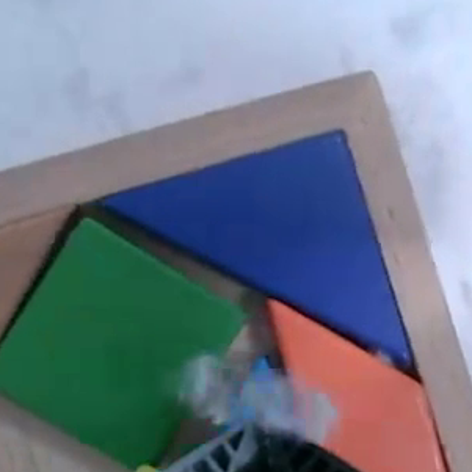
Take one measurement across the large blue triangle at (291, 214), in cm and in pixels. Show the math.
Actual span ≈ 3.1 cm
Opposite edges: (253, 288), (335, 132)
Apparent span = √((335 - 253)² + (288 - 132)²) = 176 px
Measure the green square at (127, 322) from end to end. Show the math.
Actual span ≈ 3.2 cm
Opposite edges: (64, 428), (162, 264)
Apparent span = √((162 - 64)² + (428 - 264)²) = 191 px
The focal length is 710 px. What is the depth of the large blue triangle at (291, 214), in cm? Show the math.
Distance = focal length × actual span / apparent span = 710 × 3.1 / 176 = 12.5 cm
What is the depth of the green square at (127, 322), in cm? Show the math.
Distance = focal length × actual span / apparent span = 710 × 3.2 / 191 = 11.9 cm
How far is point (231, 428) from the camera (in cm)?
11.8
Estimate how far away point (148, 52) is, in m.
0.128
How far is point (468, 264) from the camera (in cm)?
13.4
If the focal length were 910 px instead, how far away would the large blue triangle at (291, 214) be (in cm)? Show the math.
Distance = focal length × actual span / apparent span = 910 × 3.1 / 176 = 16.0 cm
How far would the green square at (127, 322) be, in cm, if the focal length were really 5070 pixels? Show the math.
Distance = focal length × actual span / apparent span = 5070 × 3.2 / 191 = 84.9 cm
